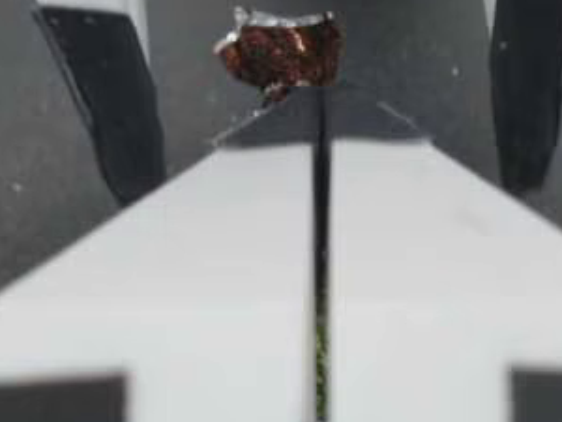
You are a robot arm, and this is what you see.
1. Camera-to-pixel <8, 30> range?
A: 15.4 cm
B: 47.3 cm
C: 27.0 cm
D: 82.8 cm
B
2. From where this photo was taken, how far away is pixel <377, 81>?
A: 43.4 cm
B: 28.6 cm
A
3. What's the distance to pixel <177, 119> from the camera position?
A: 13.3 cm
B: 29.3 cm
C: 19.7 cm
D: 43.5 cm
D
4. In three-dimensional space, how far apart are pixel <177, 119> and pixel <377, 81>?
A: 17.5 cm
B: 11.4 cm
C: 4.8 cm
D: 7.4 cm
D
5. Find the depth of pixel <225, 98>.
A: 92.7 cm
B: 196.5 cm
C: 43.8 cm
C
